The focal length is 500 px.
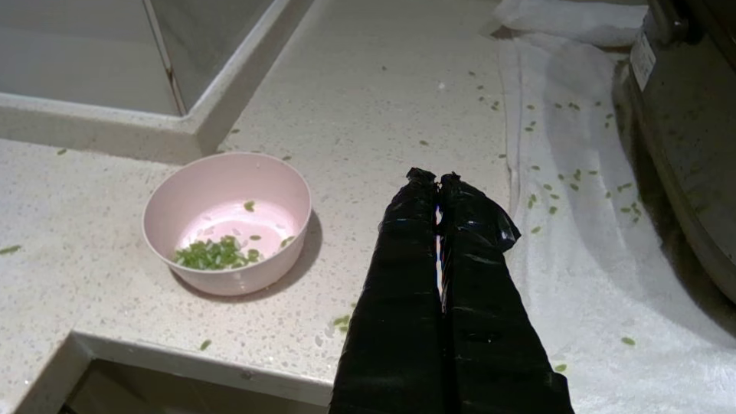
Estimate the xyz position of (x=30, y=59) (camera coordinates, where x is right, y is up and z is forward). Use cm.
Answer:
(-27.8, 12.1, 42.7)

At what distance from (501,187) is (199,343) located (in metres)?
0.278

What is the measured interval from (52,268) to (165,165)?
127 mm

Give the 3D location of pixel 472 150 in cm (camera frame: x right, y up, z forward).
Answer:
(10.1, 5.4, 47.8)

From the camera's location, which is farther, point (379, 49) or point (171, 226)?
point (379, 49)

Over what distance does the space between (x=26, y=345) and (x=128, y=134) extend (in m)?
0.192

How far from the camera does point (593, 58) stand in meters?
0.582

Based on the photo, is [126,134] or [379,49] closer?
[126,134]

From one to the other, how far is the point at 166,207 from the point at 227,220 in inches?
1.94

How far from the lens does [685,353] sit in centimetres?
32.2

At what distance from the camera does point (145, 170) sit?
45.3 centimetres

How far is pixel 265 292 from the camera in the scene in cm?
36.5

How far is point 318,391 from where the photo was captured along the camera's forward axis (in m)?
0.324

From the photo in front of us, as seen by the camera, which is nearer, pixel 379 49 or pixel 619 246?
pixel 619 246

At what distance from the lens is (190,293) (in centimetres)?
36.5

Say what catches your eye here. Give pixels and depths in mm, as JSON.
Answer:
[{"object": "smooth pink bowl", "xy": [227, 220], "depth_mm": 415}]

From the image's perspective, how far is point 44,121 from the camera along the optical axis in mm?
458

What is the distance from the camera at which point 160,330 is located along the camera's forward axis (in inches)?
13.54
